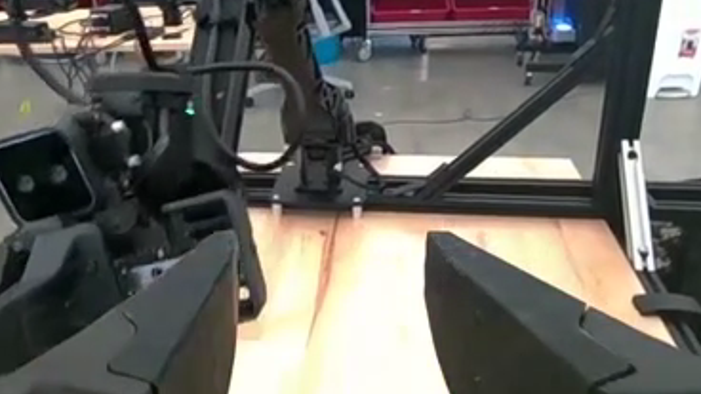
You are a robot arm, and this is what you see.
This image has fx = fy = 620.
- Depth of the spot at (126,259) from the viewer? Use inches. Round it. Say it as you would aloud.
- eleven inches
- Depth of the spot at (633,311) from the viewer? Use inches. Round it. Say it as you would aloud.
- twenty-six inches
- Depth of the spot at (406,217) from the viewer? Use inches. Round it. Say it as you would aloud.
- thirty-two inches
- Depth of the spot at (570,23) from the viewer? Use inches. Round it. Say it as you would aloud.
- one hundred sixty-seven inches
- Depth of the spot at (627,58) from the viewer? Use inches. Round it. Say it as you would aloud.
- twenty-eight inches
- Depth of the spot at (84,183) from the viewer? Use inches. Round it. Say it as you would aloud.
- eleven inches
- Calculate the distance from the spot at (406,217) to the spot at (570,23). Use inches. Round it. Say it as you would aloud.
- one hundred fifty-three inches
